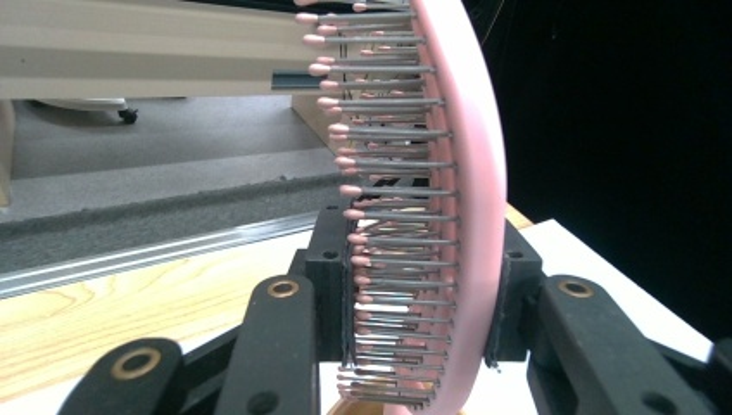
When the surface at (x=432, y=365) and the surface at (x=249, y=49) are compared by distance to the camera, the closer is the surface at (x=432, y=365).
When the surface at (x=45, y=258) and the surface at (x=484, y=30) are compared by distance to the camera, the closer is the surface at (x=45, y=258).
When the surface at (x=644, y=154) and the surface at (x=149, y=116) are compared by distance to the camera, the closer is the surface at (x=644, y=154).
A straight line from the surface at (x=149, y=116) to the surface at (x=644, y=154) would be 1825 mm long.
